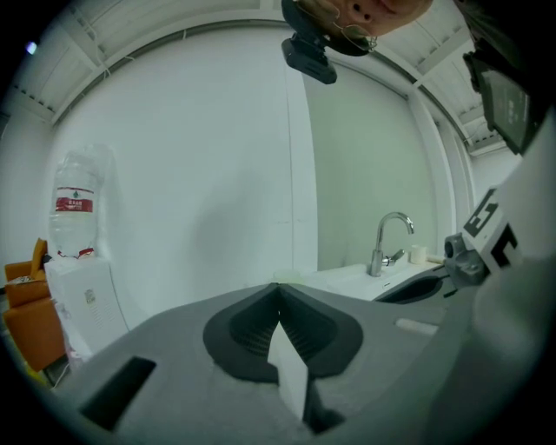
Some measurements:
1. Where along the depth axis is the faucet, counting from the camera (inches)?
17.7 inches, roughly.
